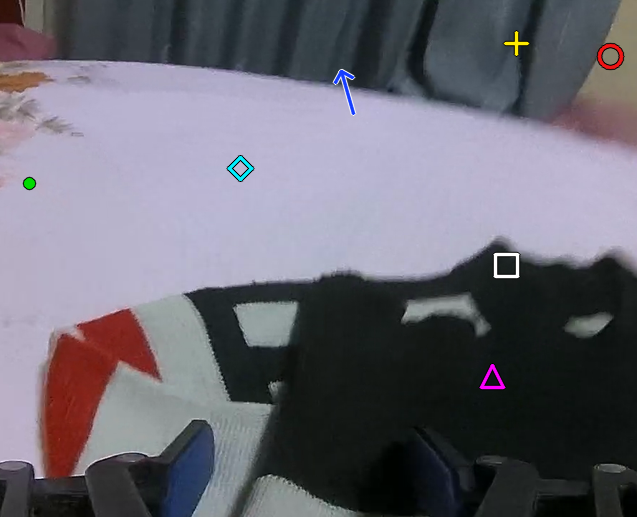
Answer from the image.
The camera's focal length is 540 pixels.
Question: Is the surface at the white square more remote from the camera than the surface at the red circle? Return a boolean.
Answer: False

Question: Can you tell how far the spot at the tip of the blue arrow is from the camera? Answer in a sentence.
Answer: Seen from the camera, the spot at the tip of the blue arrow lies at a depth of 143.0 cm.

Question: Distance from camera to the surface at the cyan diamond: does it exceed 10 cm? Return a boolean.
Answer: True

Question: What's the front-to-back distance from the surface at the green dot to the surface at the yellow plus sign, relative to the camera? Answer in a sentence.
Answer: Seen from the camera, the surface at the yellow plus sign lies further off than the surface at the green dot by about 118.0 cm.

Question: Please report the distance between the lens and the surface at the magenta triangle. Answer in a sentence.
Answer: Along the camera's viewing axis, the surface at the magenta triangle is 18.4 cm out.

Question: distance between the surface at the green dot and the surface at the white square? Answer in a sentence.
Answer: Measured point to point, the surface at the green dot and the surface at the white square are 23.7 cm apart.

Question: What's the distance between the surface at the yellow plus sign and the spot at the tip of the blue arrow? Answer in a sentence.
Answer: The 3D distance between the surface at the yellow plus sign and the spot at the tip of the blue arrow comes to 52.1 cm.

